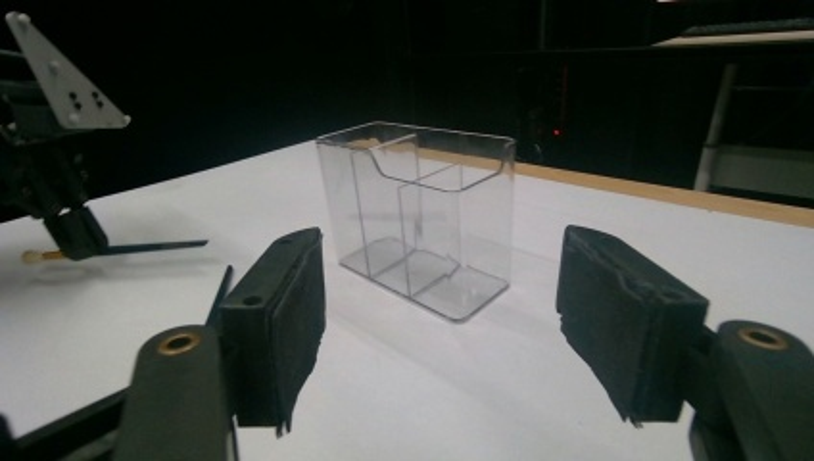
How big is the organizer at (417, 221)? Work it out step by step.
Actual size ≈ 12.1 cm
Edges: (409, 298), (417, 127)
Size in the image = sqrt((417 - 409)^2 + (298 - 127)^2) = 171 px
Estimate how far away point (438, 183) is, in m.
0.266
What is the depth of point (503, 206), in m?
0.250
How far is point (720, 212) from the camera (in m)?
0.397
